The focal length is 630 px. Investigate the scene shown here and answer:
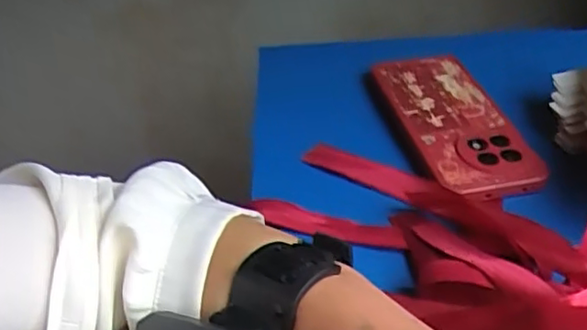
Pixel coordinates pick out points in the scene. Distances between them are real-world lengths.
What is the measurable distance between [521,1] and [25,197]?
925mm

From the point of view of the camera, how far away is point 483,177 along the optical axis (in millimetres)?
404

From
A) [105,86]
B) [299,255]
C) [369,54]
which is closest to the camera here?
[299,255]

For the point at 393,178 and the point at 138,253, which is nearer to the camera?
the point at 138,253

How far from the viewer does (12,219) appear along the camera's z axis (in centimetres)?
27.5

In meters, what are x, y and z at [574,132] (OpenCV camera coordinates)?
(0.199, -0.023, 0.444)

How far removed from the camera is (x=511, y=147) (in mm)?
423

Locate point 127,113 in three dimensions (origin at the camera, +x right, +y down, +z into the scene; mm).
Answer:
(-264, -82, 996)

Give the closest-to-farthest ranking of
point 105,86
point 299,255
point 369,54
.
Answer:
point 299,255 → point 369,54 → point 105,86

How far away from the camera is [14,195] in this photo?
0.942ft

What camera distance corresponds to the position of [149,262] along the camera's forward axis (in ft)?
0.933

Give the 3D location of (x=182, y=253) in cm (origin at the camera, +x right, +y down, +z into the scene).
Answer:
(-5.1, 4.1, 28.8)

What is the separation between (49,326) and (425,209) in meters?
0.226

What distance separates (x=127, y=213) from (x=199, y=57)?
2.123 feet

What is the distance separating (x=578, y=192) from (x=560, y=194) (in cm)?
1.2

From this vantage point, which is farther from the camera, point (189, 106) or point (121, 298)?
point (189, 106)

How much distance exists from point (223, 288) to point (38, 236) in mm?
83

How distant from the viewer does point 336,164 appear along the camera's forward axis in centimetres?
42.1

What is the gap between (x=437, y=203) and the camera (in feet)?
1.264

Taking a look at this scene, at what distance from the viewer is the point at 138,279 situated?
0.281 meters

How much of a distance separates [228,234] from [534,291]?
147 mm

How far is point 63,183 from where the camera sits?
0.301m
